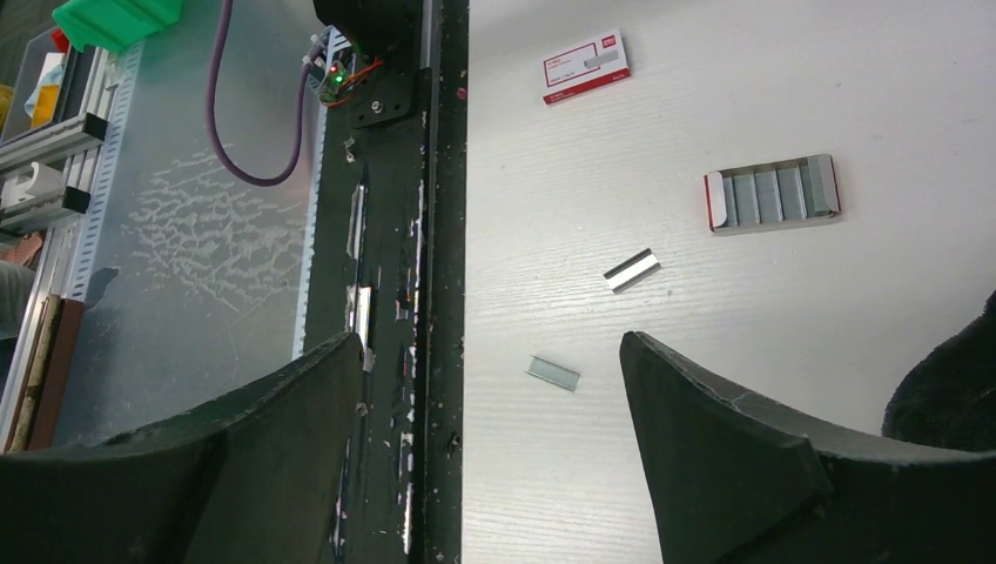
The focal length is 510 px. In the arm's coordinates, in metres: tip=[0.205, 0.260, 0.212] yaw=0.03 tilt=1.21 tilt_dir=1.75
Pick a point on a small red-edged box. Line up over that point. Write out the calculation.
Small red-edged box: at (590, 65)
Spot straight below the gripper: (611, 394)
Error right in the image ≈ 0.004 m
Error up in the image ≈ 0.247 m
Image right, in the arm's axes = (cos(yaw), sin(yaw)) = (cos(0.03), sin(0.03)) = (1.000, 0.030)
Image up, in the arm's axes = (-sin(yaw), cos(yaw)) = (-0.030, 1.000)
Move = error right × image right + error up × image up = 0.004 × (1.000, 0.030) + 0.247 × (-0.030, 1.000) = (-0.003, 0.247) m
New position = tip + move = (0.205, 0.260) + (-0.003, 0.247) = (0.202, 0.507) m
Distance to move = √((-0.003)² + 0.247²) = 0.247 m
Lined up before moving (within 0.02 m)? 0.247 ≥ 0.02, so no
